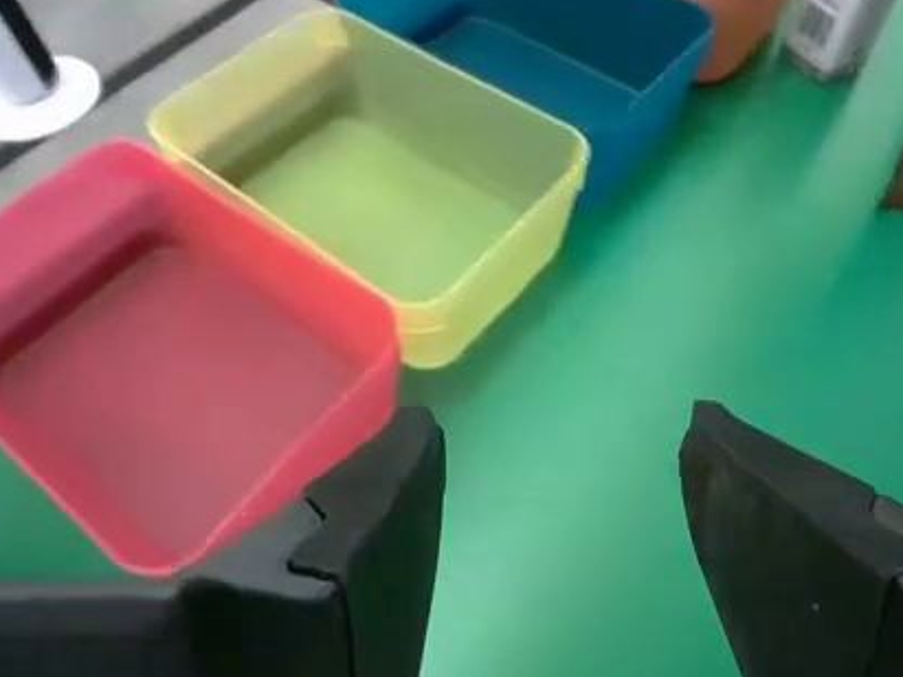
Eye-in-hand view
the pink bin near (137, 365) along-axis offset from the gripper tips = 0.210 metres
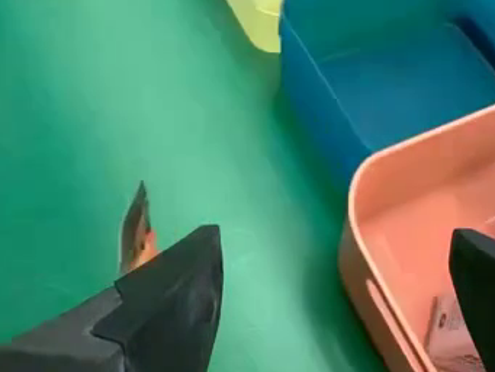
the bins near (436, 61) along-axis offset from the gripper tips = 0.282 metres
